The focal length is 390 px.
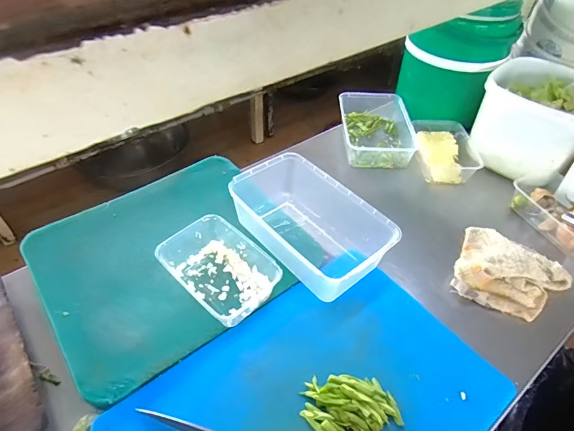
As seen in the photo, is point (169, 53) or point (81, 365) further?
point (81, 365)

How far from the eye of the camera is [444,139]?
0.844m

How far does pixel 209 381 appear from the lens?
0.491m

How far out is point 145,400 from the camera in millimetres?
474

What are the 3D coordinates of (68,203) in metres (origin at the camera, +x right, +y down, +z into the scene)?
(-1.010, -0.056, 1.811)

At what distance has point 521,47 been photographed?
0.904 meters

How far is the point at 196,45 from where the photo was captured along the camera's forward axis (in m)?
0.101

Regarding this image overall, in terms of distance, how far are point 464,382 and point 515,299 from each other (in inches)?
7.21

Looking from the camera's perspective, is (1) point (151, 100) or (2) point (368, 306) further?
(2) point (368, 306)

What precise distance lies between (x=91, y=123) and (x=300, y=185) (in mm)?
605

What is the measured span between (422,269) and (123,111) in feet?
2.086

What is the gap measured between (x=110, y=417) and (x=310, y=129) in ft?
5.952

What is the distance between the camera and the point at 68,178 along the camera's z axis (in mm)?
1793

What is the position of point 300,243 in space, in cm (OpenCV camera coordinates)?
(2.3, 4.6, 64.3)

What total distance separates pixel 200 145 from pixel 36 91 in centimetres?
226.7

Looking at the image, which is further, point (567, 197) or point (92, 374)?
point (567, 197)

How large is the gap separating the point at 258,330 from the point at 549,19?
866 mm

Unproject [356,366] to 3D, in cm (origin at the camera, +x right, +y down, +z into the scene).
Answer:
(9.3, 20.2, 52.5)

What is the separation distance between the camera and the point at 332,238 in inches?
26.58

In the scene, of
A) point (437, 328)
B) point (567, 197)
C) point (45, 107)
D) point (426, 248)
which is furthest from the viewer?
point (567, 197)

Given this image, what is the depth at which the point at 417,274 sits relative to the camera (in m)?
0.653

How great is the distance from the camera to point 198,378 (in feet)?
1.627

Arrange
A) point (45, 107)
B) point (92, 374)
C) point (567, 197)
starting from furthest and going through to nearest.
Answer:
point (567, 197)
point (92, 374)
point (45, 107)
